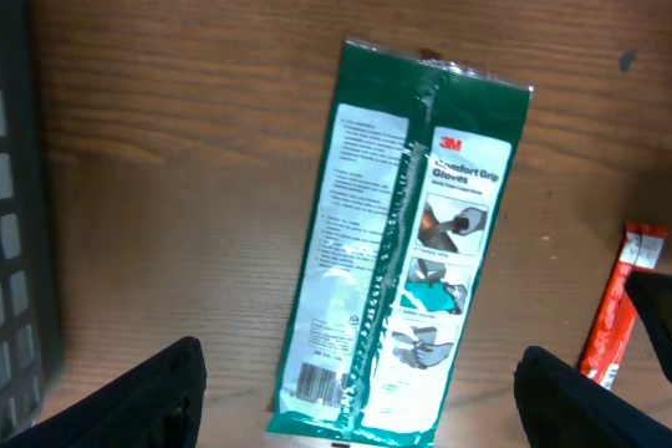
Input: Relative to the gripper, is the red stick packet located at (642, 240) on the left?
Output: No.
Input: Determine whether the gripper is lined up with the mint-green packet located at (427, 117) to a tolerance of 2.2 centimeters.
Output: No.
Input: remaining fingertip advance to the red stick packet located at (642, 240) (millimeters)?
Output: 212 millimeters.
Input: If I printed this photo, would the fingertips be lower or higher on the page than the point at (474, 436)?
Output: Higher.
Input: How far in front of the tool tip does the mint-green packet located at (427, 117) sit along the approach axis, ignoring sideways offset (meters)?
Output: 0.219 meters.
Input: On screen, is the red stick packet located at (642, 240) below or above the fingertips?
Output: Above.
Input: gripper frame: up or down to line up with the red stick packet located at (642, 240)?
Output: Down.
